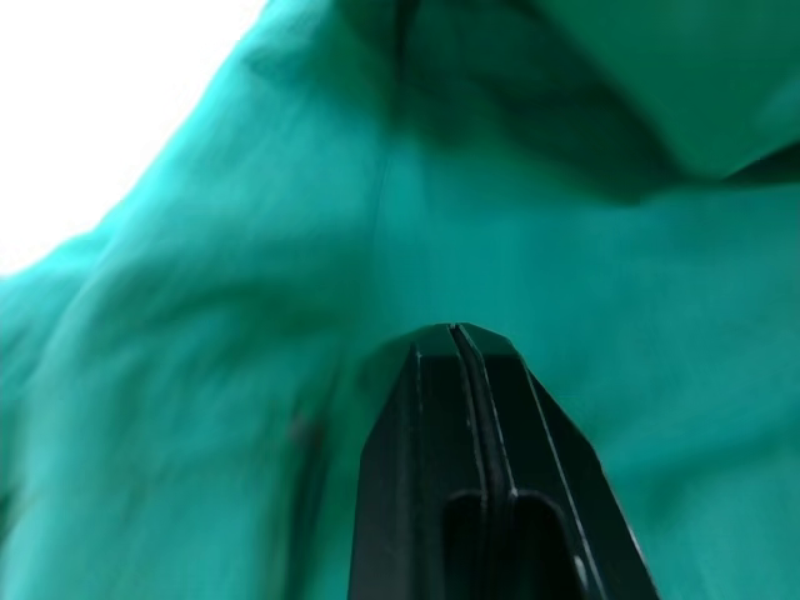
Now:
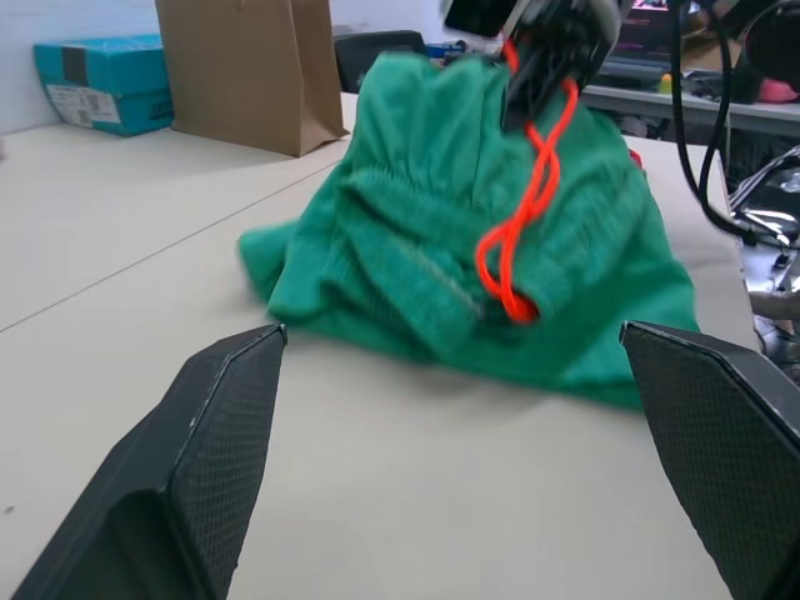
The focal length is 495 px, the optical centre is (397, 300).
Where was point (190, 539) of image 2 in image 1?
on the gripper
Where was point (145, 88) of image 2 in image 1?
out of view
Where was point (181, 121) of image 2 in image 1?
out of view
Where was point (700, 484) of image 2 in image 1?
on the gripper
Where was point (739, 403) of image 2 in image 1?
on the gripper
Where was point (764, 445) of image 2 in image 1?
on the gripper
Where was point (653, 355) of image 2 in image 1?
on the gripper
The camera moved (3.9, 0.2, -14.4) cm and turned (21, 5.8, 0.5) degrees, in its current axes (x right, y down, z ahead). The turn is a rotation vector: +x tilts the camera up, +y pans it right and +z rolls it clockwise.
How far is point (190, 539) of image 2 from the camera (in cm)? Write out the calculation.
Match in image 1: it moves with the camera, so can't triangulate
Depth ~ 5.8 cm
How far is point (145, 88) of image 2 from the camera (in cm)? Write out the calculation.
Match in image 1: out of view, so can't triangulate
Depth ~ 58.3 cm
